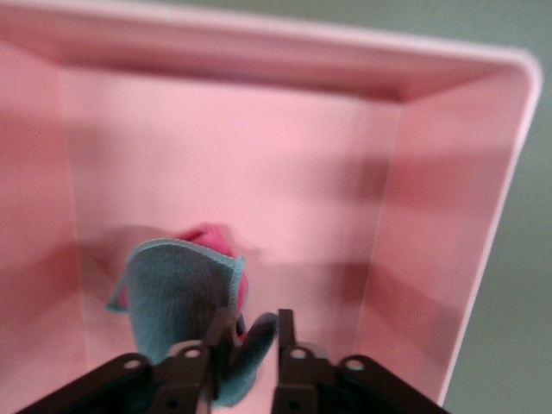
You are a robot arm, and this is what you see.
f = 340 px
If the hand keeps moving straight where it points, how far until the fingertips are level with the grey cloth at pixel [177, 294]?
about 1.6 centimeters

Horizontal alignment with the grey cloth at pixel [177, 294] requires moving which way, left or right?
left

